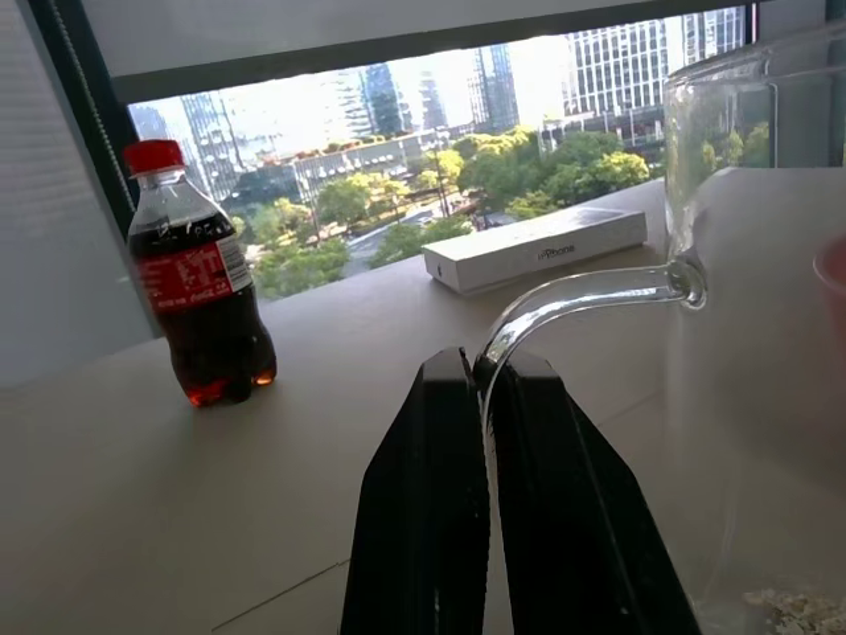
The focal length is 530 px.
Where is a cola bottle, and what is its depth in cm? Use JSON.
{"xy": [194, 277], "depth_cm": 29.5}
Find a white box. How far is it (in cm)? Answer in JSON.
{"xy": [471, 263], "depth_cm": 43.0}
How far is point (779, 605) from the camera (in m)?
0.119
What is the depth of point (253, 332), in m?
0.324
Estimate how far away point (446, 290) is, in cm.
44.9
